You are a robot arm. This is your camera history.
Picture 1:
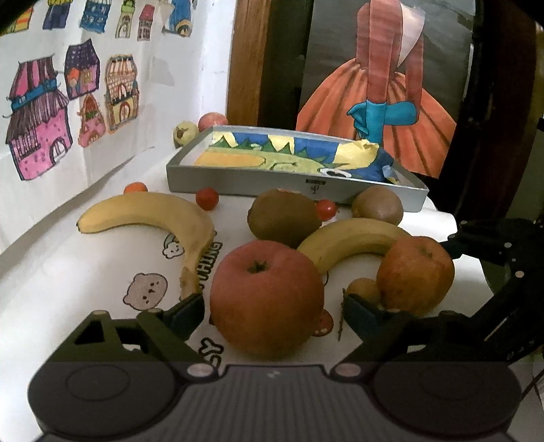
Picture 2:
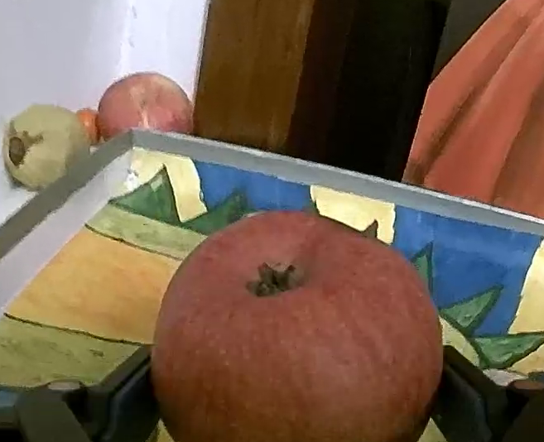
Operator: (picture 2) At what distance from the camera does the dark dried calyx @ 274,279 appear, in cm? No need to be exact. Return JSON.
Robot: {"estimate_cm": 12}
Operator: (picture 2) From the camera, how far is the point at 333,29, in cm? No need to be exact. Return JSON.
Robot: {"estimate_cm": 53}
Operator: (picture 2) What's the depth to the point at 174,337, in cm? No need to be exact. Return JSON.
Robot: {"estimate_cm": 12}
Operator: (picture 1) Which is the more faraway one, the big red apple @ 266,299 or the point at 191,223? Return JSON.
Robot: {"estimate": "point at 191,223"}
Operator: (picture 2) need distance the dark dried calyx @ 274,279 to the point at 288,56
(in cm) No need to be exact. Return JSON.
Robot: {"estimate_cm": 35}
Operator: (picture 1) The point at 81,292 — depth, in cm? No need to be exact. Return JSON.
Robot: {"estimate_cm": 15}
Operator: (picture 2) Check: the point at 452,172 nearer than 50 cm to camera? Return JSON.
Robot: {"estimate": false}
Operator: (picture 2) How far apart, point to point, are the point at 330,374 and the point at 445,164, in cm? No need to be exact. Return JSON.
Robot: {"estimate_cm": 61}
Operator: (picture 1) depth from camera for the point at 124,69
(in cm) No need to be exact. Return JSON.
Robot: {"estimate_cm": 23}
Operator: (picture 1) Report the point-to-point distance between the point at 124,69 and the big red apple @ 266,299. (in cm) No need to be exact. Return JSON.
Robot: {"estimate_cm": 34}
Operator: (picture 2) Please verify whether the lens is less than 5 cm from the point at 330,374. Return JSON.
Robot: {"estimate": false}
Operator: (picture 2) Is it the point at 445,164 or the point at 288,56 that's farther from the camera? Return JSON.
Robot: {"estimate": "point at 445,164"}
